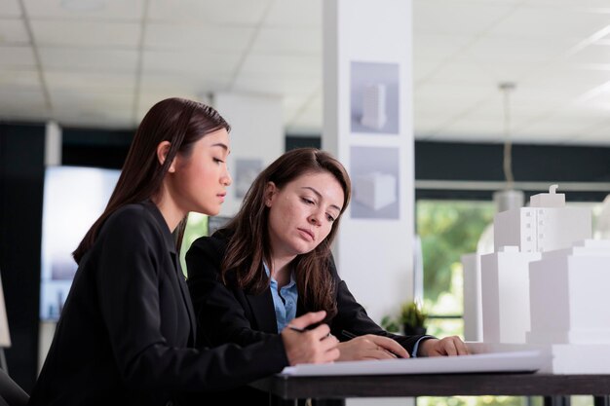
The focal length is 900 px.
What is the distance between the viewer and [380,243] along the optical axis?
4500 millimetres

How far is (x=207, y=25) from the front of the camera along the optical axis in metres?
5.55

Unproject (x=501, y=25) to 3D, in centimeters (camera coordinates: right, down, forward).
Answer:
(120, -108, 550)

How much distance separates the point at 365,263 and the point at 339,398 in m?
3.10

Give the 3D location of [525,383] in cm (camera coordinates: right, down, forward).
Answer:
(33, 27, 133)

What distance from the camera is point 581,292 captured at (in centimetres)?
154

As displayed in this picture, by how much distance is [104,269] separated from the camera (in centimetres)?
145

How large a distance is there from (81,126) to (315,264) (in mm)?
6783

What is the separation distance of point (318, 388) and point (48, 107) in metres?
6.93

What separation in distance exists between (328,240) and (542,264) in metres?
0.64

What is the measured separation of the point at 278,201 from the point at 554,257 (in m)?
0.67

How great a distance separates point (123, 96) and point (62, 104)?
0.61 meters

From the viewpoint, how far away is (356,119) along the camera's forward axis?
14.9 feet

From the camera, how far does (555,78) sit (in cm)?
667

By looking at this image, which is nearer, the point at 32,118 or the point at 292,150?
the point at 292,150

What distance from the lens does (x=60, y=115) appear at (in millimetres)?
8031

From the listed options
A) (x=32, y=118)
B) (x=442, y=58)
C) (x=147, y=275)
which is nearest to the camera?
(x=147, y=275)

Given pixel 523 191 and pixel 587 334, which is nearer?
pixel 587 334

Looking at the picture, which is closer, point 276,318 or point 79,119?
point 276,318

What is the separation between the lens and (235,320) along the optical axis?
1816mm

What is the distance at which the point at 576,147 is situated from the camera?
9.22 m

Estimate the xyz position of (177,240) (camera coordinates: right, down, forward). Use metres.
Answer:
(-0.26, 0.08, 1.81)

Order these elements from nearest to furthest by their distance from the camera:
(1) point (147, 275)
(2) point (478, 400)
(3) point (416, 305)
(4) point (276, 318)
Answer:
(1) point (147, 275), (4) point (276, 318), (3) point (416, 305), (2) point (478, 400)
